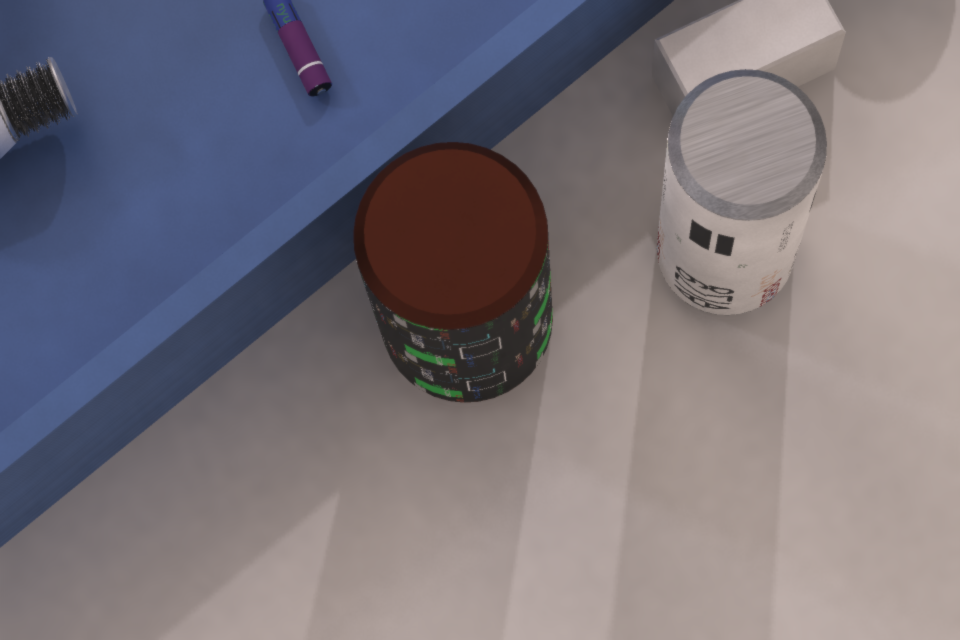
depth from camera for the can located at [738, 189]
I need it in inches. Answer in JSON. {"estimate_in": 31.0}
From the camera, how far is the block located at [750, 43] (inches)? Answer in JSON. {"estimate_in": 35.3}
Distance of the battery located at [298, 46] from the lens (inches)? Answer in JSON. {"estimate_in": 36.8}
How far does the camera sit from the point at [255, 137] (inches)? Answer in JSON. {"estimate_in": 36.9}
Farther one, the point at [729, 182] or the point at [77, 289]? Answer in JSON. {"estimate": "point at [77, 289]"}
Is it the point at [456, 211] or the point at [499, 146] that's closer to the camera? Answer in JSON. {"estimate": "point at [456, 211]"}
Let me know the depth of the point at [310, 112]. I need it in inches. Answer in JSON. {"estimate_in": 37.0}
